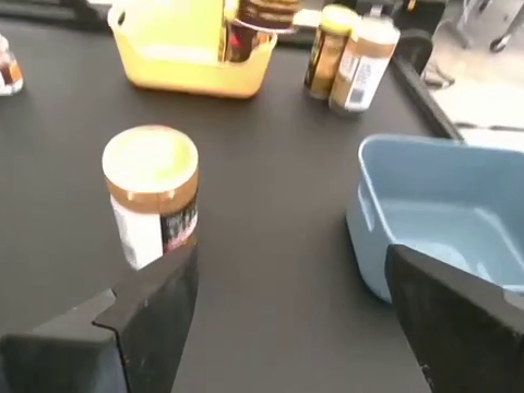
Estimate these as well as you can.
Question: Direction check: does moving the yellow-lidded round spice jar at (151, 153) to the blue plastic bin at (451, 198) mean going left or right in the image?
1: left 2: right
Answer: 2

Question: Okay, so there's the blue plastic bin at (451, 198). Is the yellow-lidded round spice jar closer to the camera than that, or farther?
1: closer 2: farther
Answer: 1

